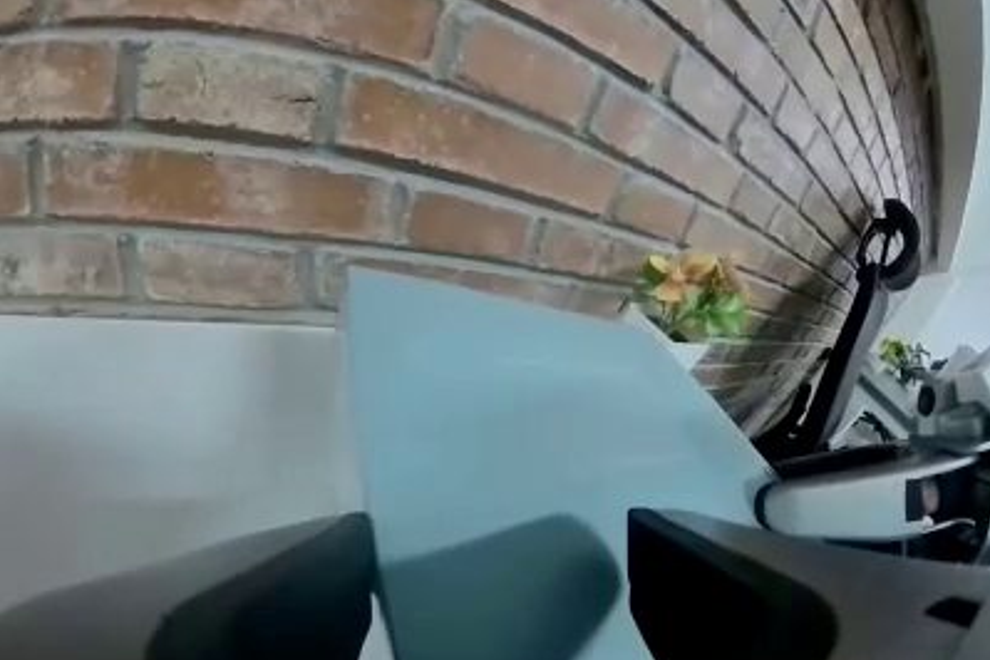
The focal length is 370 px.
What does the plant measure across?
Roughly 0.102 metres.
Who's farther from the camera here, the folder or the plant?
The plant sits farther back.
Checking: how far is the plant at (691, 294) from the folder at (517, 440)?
Around 0.264 metres.
